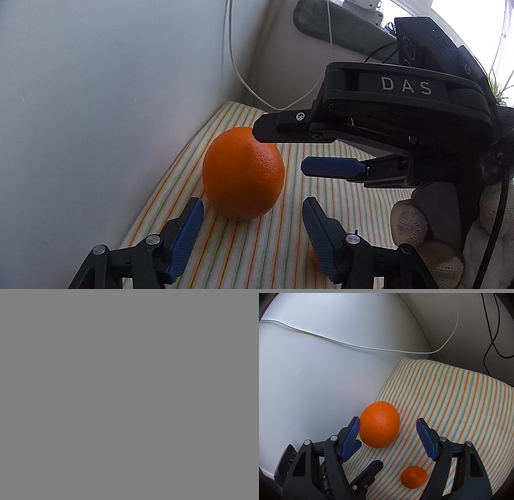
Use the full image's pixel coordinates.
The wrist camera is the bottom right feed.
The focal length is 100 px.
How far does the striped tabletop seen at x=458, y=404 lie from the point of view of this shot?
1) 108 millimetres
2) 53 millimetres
1
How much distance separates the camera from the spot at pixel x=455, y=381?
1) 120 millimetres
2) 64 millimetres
1
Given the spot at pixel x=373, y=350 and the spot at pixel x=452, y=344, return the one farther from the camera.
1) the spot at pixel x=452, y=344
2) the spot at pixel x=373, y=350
1
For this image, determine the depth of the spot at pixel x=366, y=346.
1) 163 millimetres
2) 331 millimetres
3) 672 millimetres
1
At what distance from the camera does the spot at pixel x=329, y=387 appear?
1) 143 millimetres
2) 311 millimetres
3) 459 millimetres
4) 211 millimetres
1
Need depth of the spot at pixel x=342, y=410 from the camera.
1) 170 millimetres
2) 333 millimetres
1
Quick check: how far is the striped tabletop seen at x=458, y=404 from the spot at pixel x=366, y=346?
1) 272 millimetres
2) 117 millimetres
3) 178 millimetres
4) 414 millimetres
3
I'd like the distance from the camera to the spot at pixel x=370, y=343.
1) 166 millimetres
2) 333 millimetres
1
